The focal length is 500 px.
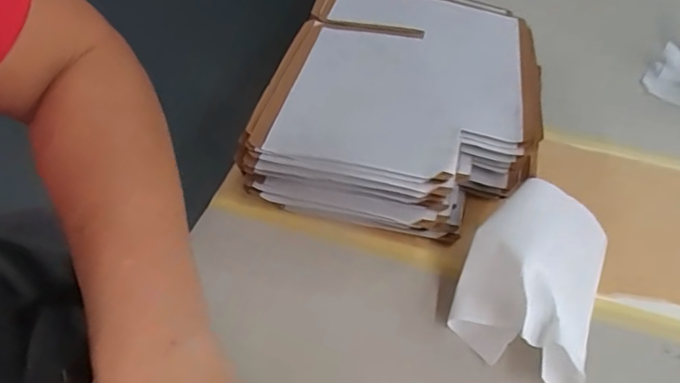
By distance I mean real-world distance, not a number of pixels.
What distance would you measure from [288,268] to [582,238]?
7.90 inches

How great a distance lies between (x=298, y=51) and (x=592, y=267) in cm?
32.9

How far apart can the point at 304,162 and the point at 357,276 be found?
0.087m

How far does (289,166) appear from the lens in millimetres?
343

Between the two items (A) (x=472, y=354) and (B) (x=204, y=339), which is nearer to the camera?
(B) (x=204, y=339)

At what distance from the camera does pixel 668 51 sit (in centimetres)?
49.9

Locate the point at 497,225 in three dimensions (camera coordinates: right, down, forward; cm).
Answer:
(10.1, 2.1, 31.0)

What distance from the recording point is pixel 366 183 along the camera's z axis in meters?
0.337

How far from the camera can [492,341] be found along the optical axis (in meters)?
0.304

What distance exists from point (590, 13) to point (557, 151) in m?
0.410

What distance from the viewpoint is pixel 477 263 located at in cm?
31.0

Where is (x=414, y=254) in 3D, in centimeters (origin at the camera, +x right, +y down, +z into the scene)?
(5.5, 4.5, 35.6)

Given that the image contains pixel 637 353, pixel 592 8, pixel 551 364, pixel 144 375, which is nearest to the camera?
pixel 144 375

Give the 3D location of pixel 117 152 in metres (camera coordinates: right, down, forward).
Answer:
(-0.116, -0.021, 0.268)

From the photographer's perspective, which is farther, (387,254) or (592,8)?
(592,8)

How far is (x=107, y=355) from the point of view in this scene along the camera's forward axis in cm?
22.5

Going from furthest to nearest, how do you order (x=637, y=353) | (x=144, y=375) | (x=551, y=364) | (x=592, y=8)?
(x=592, y=8)
(x=637, y=353)
(x=551, y=364)
(x=144, y=375)

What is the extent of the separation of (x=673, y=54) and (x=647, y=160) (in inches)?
6.27

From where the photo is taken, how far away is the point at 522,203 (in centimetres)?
31.8

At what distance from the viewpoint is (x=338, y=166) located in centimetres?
33.6

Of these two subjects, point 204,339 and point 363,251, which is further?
point 363,251

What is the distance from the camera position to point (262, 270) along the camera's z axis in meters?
0.353

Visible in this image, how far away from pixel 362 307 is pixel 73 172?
0.622ft
